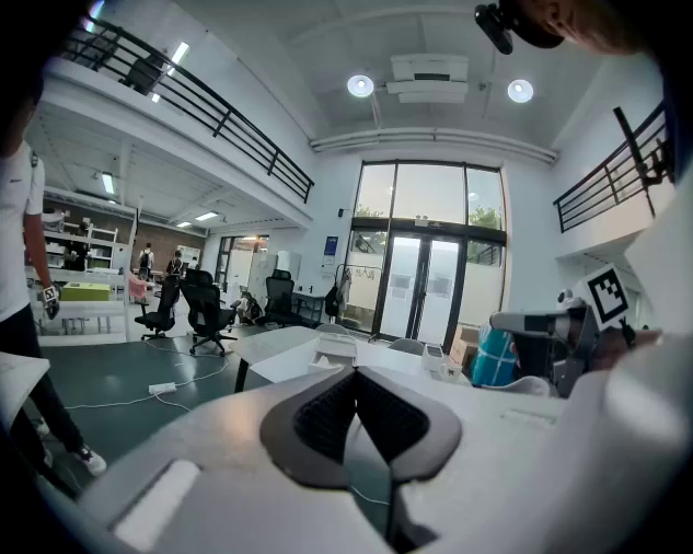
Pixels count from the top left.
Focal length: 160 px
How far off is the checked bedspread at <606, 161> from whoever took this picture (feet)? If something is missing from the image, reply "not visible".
not visible
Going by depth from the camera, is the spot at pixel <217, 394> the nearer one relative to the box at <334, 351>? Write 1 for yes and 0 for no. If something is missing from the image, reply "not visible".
0
